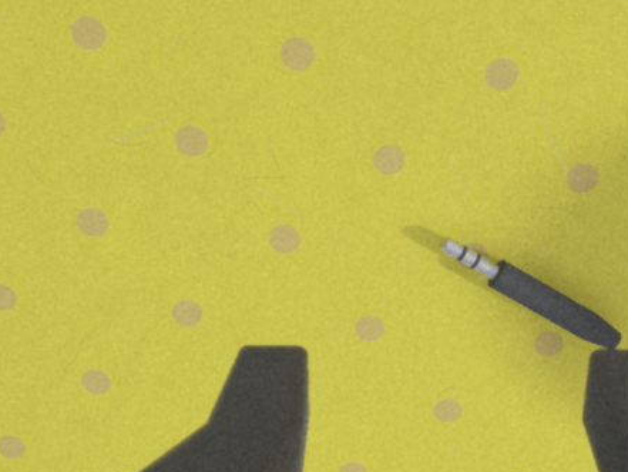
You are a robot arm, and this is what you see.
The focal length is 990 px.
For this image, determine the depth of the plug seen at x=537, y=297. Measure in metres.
approximately 0.21 metres
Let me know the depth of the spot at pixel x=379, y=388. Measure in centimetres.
approximately 23 centimetres
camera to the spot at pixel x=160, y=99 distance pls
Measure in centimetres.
approximately 21 centimetres
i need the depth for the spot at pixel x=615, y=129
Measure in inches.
approximately 8 inches
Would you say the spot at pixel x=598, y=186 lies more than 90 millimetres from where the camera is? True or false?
true
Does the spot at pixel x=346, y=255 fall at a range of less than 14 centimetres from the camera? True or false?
false
